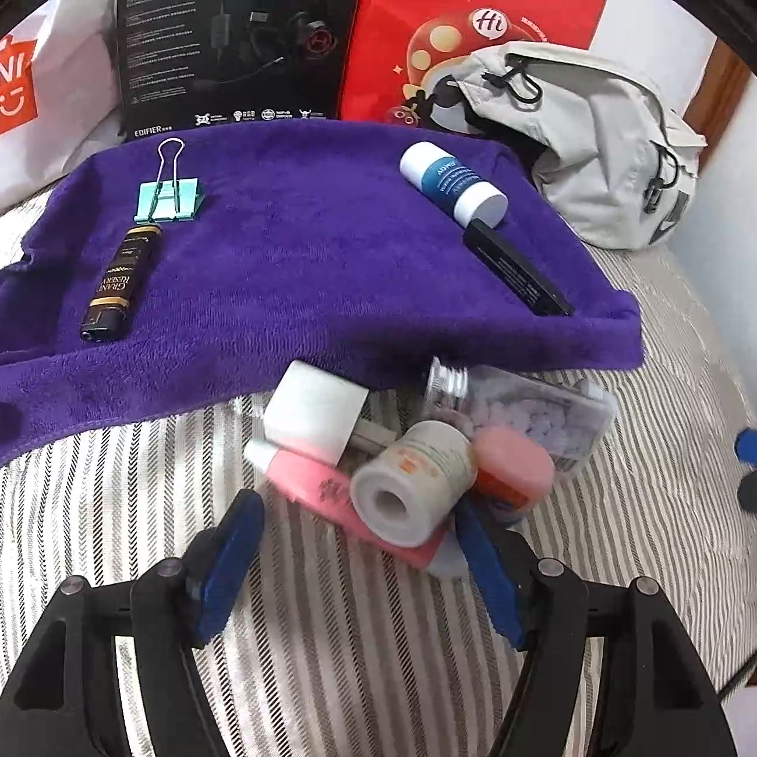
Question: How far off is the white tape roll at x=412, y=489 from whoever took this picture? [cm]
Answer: 9.3 cm

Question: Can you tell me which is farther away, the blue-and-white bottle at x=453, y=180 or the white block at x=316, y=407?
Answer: the blue-and-white bottle

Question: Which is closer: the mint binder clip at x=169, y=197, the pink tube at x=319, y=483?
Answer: the pink tube

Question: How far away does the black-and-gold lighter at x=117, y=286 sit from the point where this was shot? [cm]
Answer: 13.8 cm

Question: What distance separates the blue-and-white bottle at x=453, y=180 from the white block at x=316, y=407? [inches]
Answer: 6.9 in

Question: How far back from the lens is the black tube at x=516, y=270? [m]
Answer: 0.177 m

